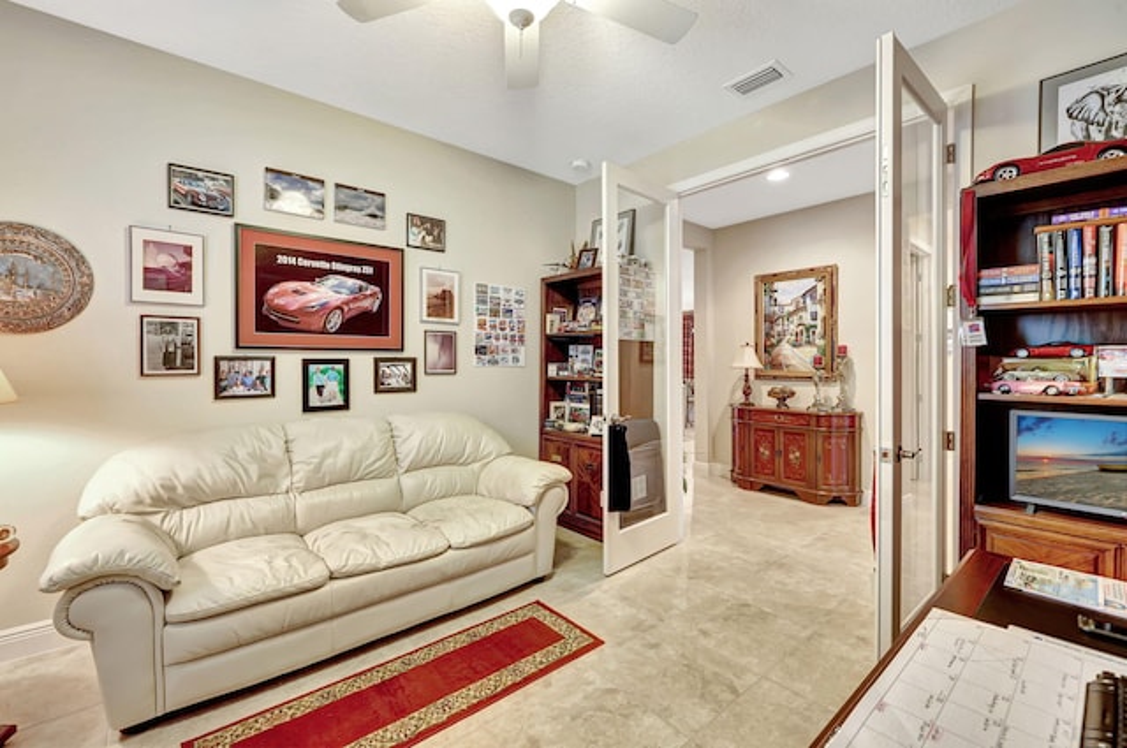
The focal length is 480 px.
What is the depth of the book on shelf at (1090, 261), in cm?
174.9
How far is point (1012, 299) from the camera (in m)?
1.89
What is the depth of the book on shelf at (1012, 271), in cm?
189.8
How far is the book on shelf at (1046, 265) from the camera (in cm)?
182.4
